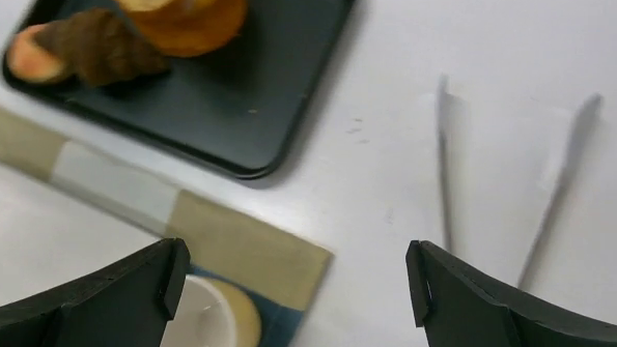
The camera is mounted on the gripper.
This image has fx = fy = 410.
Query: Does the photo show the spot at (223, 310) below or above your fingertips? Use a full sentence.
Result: The spot at (223, 310) appears below the fingertips in the photo.
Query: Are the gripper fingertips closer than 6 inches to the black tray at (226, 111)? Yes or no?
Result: No
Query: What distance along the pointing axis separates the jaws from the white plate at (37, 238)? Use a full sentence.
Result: Projected onto the approach axis, the distance from the fingertips to the white plate at (37, 238) comes to 5.2 inches.
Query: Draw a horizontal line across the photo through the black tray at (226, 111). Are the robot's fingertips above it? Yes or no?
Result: No.
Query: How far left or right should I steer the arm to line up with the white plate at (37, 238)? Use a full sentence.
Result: To line the gripper up with the white plate at (37, 238), it needs to move 10.0 inches to the left.
